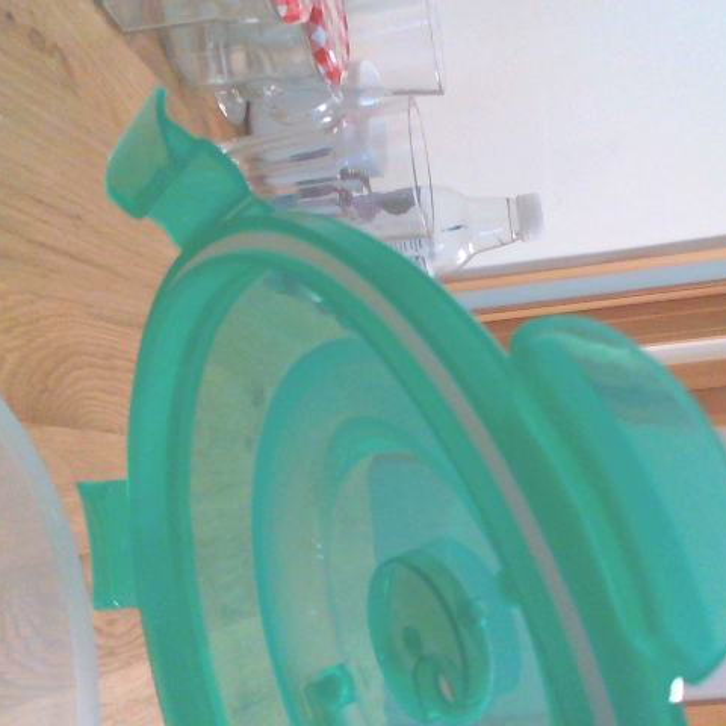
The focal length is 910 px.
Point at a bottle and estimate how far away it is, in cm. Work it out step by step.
Position in the image: (471, 226)
Edges: (450, 190), (476, 253)
Apparent size = √((476 - 450)² + (253 - 190)²) = 68 px
Actual size ≈ 5.0 cm
Distance = focal length × actual size / apparent size = 910 × 5.0 / 68 = 66.9 cm
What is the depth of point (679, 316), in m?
1.960
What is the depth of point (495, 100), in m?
0.887
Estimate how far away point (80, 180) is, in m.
0.409
